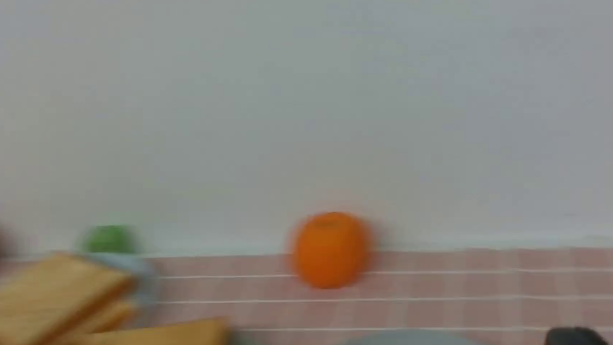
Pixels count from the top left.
1. From where this photo was taken, how far away is the spot at (117, 324)?
About 23.4 inches.
2. Could you estimate how far the spot at (316, 310) is from the camera?
It's roughly 23.0 inches from the lens.
3. Tell me the distance between the spot at (261, 180) and the spot at (117, 324).
Straight line: 7.4 inches.
